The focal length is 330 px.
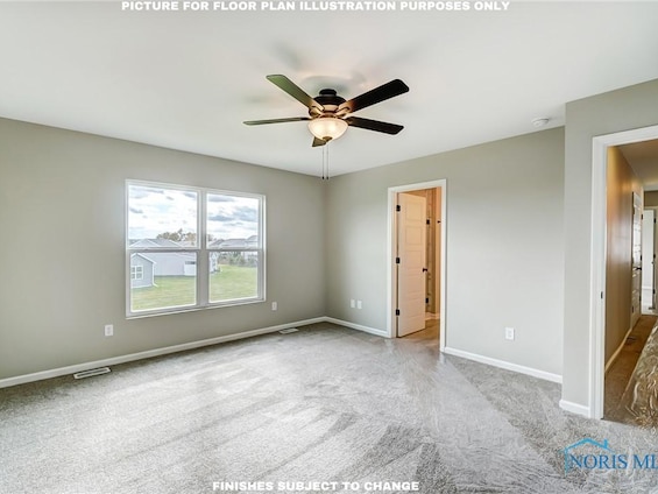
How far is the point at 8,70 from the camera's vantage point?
2137mm

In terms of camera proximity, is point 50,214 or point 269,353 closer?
point 50,214

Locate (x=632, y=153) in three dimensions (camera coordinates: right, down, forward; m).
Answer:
(3.51, -1.09, 3.96)

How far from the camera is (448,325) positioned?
13.7 feet

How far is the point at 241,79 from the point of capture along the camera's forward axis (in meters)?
2.30

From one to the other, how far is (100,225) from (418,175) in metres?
3.88

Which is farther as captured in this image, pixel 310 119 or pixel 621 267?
pixel 621 267

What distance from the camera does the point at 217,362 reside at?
3630 millimetres

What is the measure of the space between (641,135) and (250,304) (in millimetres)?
4419

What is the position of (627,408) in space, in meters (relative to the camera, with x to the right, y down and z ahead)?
(2.42, 1.31, 2.78)

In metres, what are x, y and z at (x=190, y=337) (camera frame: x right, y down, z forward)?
(-1.79, 1.16, 4.15)

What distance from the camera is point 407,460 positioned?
2.04 m

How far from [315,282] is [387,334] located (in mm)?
1501

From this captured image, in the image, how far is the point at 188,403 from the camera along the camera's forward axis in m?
2.70

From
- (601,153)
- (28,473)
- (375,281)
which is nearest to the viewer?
(28,473)

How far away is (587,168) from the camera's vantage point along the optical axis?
261 cm

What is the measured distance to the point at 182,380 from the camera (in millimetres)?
3157

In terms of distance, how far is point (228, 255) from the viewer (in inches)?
181

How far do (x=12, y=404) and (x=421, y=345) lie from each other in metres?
4.25

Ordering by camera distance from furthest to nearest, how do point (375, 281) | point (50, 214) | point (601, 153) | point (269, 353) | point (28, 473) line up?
point (375, 281) → point (269, 353) → point (50, 214) → point (601, 153) → point (28, 473)

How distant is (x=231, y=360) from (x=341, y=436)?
187 cm

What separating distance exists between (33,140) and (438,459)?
4.37 m

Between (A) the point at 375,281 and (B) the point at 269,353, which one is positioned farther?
(A) the point at 375,281
